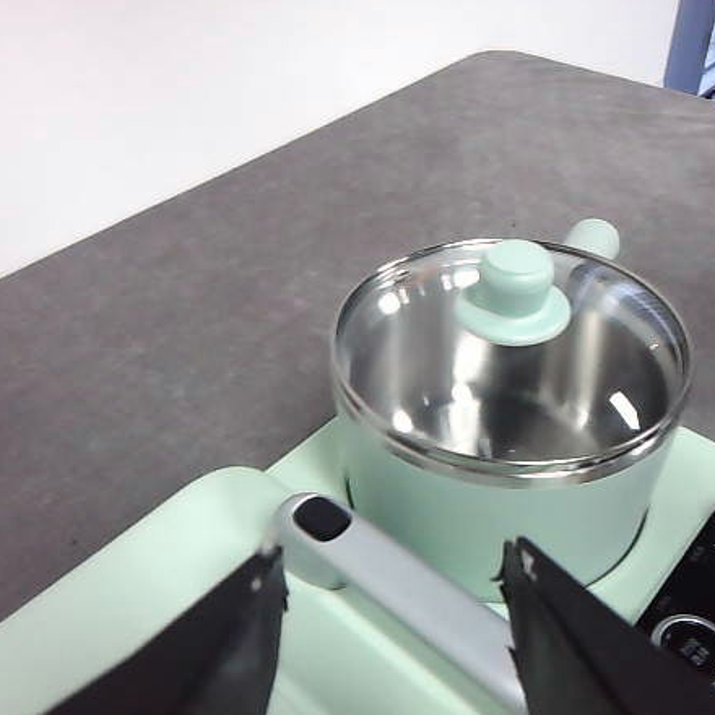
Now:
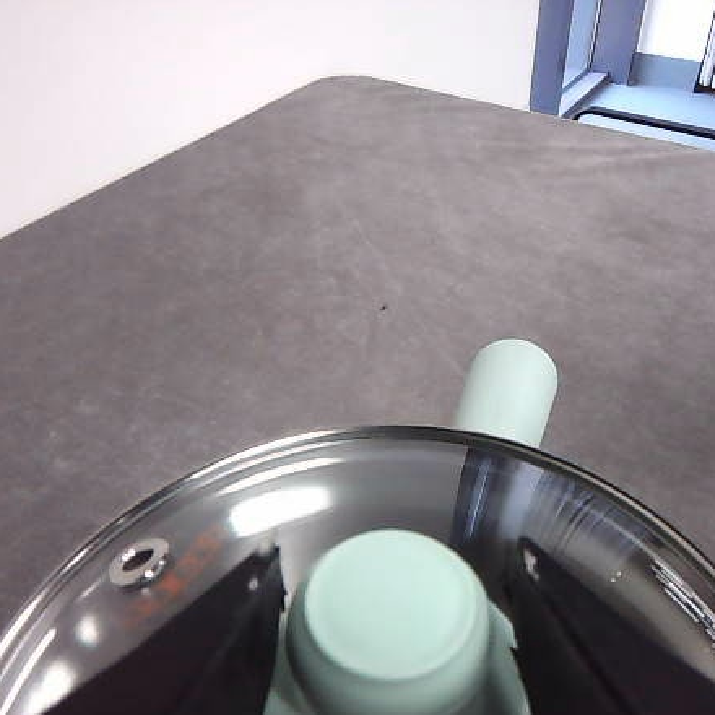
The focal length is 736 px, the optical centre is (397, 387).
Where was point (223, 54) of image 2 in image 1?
[405, 31]
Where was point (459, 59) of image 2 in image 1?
[598, 37]
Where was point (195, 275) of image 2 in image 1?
[380, 195]
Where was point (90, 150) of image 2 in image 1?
[306, 102]
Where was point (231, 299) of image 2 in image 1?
[405, 213]
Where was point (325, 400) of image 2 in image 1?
hidden
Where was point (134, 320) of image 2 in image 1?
[339, 222]
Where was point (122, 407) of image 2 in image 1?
[334, 272]
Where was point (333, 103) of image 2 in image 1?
[487, 73]
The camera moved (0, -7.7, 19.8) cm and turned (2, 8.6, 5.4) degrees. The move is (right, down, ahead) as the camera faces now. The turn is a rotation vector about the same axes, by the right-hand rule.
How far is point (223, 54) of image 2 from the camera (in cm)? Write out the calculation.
Same point in image 1: (405, 31)
Lens distortion: small
With the camera's turn undone = (405, 31) rotated by (-2, -8.6, -5.4) degrees = (262, 64)
Parallax in x = 262 − 223 = 39 px
Pixels from centre = 262 − 397 = -135 px
Depth = (focal length × move right − pixels from centre × move ahead) / parallax = (736 × 0 − (-135) × 19.8) / 39 = (0 − (-2673)) / 39 = 2673 / 39 = 68.5 cm
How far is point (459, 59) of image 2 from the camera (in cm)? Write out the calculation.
Same point in image 1: (598, 37)
Lens distortion: small
With the camera's turn undone = (598, 37) rotated by (-2, -8.6, -5.4) degrees = (450, 65)
Parallax in x = 450 − 459 = -9 px, too small to triangulate
Depth ≈ 111.9 cm
